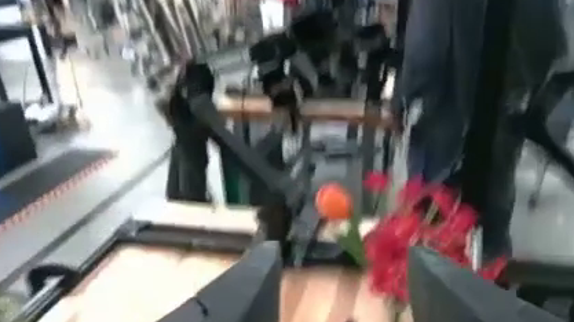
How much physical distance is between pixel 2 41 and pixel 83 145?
1035mm

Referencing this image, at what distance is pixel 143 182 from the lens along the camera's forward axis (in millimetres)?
3091

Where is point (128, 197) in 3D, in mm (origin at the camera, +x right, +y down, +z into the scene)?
(-1010, 238, 2893)

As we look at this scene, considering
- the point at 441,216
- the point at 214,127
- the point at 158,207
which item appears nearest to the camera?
the point at 441,216

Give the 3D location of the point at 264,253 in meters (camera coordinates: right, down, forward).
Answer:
(-0.005, 0.021, 0.098)

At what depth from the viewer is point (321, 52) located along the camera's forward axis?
63.2 centimetres

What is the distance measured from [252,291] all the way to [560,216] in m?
2.773

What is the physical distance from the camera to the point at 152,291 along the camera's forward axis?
2.736 feet

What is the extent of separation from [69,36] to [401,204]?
4.514 m

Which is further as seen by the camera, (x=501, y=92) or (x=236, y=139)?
(x=236, y=139)

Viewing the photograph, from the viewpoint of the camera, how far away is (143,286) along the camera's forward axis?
845 millimetres

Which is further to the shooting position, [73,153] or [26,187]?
[73,153]

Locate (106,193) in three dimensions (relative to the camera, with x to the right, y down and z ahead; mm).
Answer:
(-1180, 217, 2974)

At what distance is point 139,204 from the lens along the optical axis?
2.803 m

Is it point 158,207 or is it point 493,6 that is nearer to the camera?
point 493,6

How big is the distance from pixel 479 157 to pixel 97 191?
279.5 cm

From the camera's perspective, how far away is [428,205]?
1.782ft

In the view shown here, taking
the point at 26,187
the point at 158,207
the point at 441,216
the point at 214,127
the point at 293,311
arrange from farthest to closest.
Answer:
the point at 26,187, the point at 158,207, the point at 214,127, the point at 293,311, the point at 441,216

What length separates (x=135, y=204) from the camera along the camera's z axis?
280.8 centimetres

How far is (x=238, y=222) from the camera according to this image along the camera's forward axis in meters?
1.017

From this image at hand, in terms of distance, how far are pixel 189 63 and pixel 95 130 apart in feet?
11.597

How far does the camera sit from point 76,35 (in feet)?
14.372

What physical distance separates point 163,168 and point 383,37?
2.837m
